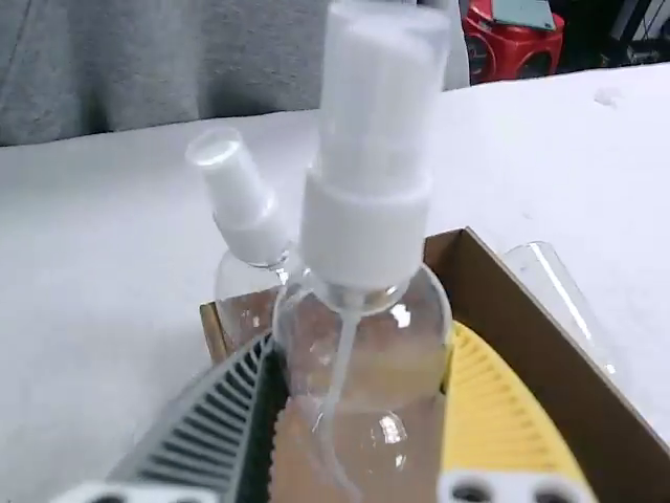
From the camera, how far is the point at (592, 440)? 0.237m, roughly.
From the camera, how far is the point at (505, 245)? 0.367m, roughly.
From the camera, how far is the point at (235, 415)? 0.094m, roughly.
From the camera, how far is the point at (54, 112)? 0.425m, roughly.
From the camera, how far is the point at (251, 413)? 0.095m, roughly.
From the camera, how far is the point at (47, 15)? 0.354m, roughly.
